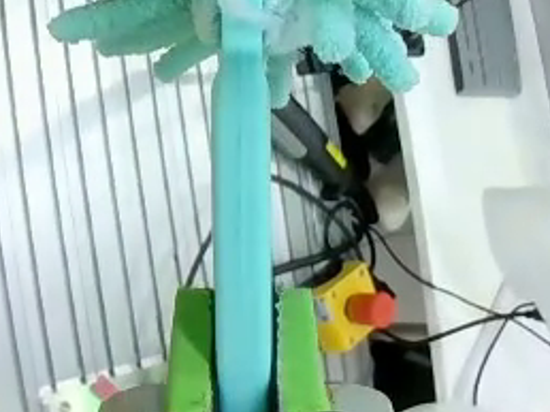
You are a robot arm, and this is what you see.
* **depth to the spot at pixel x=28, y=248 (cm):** 65
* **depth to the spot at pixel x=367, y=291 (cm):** 84
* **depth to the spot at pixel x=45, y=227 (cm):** 66
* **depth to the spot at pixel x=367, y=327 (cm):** 84
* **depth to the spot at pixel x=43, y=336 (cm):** 65
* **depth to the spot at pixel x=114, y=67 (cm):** 72
